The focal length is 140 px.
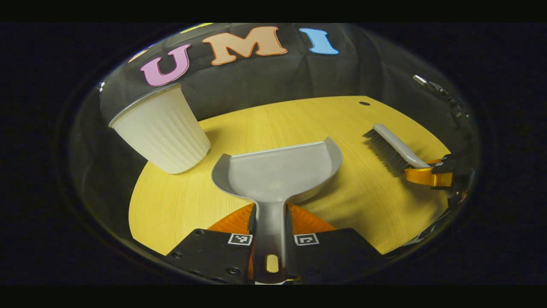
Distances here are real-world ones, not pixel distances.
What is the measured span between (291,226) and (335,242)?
0.038m

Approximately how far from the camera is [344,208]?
146mm

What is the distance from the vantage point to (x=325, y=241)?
6.1 cm

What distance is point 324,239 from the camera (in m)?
0.063

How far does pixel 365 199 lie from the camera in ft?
0.482

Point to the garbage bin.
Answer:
(160, 128)

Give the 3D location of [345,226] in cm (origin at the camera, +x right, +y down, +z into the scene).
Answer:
(8.7, 9.9, 12.6)

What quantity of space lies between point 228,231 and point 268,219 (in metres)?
0.043

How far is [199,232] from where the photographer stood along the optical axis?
6.9 centimetres

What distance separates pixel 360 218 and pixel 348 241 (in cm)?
10.2

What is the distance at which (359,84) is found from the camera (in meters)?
0.493

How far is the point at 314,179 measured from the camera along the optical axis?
173mm

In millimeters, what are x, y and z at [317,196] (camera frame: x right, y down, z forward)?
(60, 64, 170)

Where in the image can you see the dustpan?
[277,175]

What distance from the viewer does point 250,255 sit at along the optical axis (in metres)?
0.053

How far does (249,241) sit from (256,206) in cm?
5.8
